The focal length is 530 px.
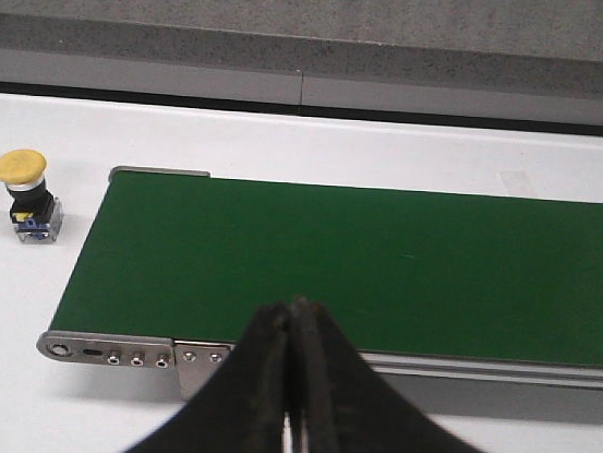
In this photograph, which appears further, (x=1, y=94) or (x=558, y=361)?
(x=1, y=94)

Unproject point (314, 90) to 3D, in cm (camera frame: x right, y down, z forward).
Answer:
(1.5, -15.2, 59.4)

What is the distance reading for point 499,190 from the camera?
54.6 cm

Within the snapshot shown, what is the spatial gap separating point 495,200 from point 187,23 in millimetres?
348

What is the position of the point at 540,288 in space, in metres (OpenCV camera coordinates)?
(0.161, 0.042, 0.370)

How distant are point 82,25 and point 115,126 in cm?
10.4

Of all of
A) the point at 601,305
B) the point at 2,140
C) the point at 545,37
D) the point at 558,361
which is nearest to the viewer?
the point at 558,361

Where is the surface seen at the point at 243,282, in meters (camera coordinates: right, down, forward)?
(-0.038, 0.037, 0.355)

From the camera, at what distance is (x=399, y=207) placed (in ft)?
1.366

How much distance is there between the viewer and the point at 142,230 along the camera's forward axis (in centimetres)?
37.9

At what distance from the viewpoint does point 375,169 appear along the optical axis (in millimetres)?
555

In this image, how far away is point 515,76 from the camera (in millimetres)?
568

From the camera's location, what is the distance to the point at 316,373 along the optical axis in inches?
3.41

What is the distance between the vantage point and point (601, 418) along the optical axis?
385mm

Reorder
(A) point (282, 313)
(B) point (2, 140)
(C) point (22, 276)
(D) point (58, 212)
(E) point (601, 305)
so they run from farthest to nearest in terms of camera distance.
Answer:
(B) point (2, 140) > (D) point (58, 212) > (C) point (22, 276) > (E) point (601, 305) > (A) point (282, 313)

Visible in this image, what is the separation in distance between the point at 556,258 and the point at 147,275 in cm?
28.7

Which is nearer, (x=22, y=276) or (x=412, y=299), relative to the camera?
(x=412, y=299)

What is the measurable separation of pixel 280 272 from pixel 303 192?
83 millimetres

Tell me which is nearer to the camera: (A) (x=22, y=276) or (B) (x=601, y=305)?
(B) (x=601, y=305)

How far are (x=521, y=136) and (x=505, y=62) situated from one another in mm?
97

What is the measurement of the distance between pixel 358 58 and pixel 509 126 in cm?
19.8

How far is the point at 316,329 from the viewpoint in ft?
0.332

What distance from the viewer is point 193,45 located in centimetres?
55.3
